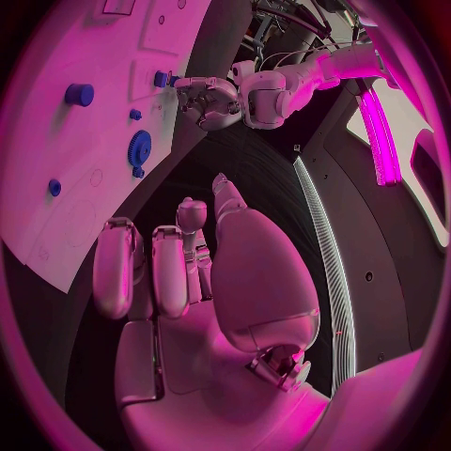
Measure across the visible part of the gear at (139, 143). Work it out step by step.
True size ≈ 5.7 cm
Edges: (139, 131), (139, 166)
Size in pixels = 166 - 131 = 35 px
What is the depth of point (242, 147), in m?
1.54
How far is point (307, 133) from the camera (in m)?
2.24
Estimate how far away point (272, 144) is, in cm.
246.8
